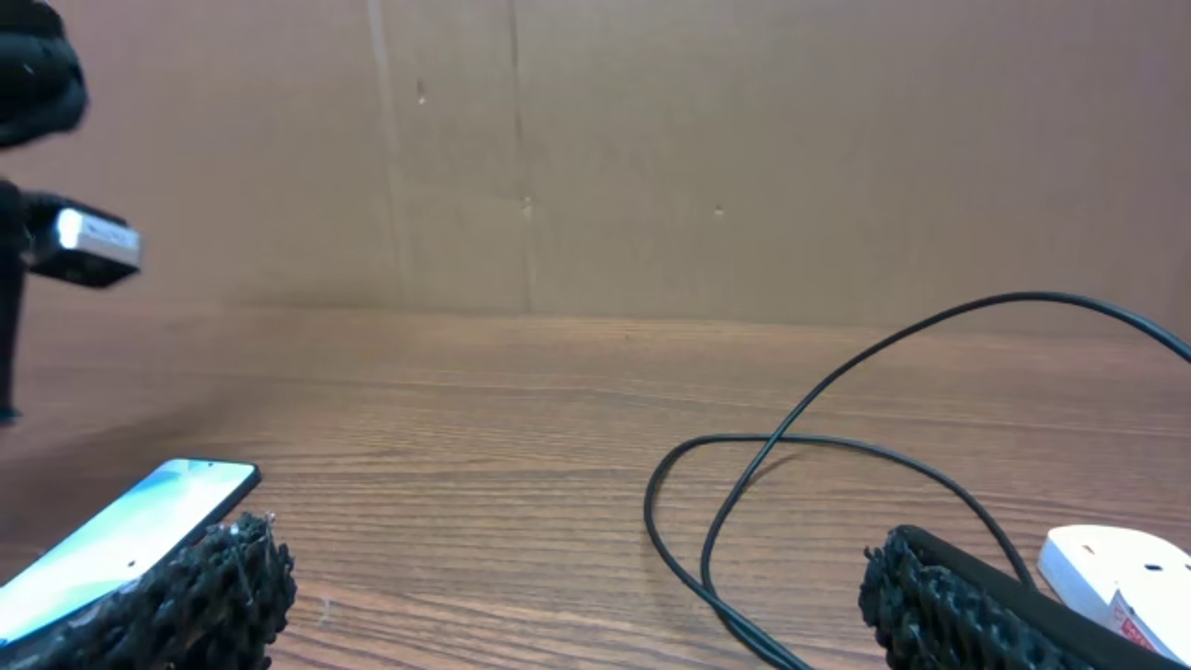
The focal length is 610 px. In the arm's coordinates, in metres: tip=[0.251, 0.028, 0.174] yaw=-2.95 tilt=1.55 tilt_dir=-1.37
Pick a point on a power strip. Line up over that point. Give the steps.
Power strip: at (1117, 570)
Where the gripper would land: below the picture
Gap right in the picture: about 0.248 m
Gap up in the picture: about 0.142 m
Picture right, in the arm's axes = (cos(yaw), sin(yaw)) = (cos(-2.95), sin(-2.95)) = (-0.982, -0.190)
Picture up, in the arm's axes = (-sin(yaw), cos(yaw)) = (0.190, -0.982)
Move = gap right * picture right + gap up * picture up = 0.248 * (-0.982, -0.190) + 0.142 * (0.190, -0.982) = (-0.217, -0.187) m
New position = tip + move = (0.251, 0.028) + (-0.217, -0.187) = (0.034, -0.159) m
Length of the move = sqrt((-0.217)^2 + (-0.187)^2) = 0.286 m
Lined up before the move (within 0.02 m)? 0.286 >= 0.02, so no
